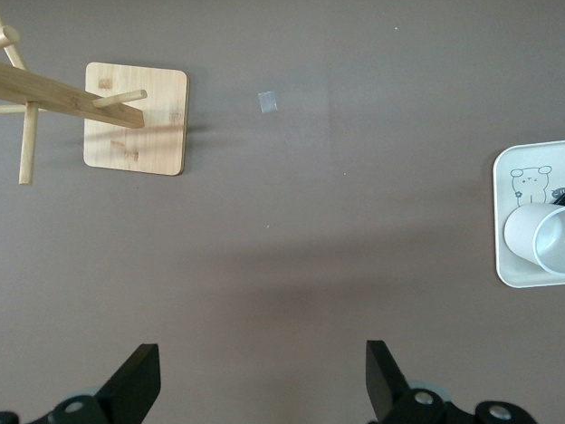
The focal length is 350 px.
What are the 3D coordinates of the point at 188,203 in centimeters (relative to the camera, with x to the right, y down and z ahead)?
(-15.1, -1.4, 56.8)

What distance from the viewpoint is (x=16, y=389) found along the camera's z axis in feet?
2.07

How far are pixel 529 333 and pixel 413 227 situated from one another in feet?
0.84

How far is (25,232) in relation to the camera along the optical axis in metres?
0.60

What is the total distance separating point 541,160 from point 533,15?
206 millimetres

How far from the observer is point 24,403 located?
63.3cm

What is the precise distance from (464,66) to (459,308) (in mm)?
372

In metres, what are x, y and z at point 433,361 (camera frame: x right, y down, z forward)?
(0.248, 0.246, 0.567)

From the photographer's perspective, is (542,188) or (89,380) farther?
(89,380)

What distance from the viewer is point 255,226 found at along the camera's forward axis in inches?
22.21

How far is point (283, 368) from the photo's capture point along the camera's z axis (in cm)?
58.9

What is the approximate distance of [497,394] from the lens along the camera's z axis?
22.26 inches

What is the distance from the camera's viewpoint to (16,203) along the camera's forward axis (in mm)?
591

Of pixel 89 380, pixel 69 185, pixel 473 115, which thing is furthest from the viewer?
pixel 89 380

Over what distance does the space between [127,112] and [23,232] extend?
11.58 inches

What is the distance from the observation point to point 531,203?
20.59 inches

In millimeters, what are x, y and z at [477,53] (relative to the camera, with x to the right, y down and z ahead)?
(285, -231, 509)

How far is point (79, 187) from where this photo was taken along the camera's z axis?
58.0cm

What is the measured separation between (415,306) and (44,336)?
0.64 metres

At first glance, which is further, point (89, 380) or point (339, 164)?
point (89, 380)

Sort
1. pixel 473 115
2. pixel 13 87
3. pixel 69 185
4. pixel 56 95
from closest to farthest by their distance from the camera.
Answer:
pixel 13 87 < pixel 56 95 < pixel 473 115 < pixel 69 185

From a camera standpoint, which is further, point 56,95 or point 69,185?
point 69,185

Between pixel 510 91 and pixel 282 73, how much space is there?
1.110 feet
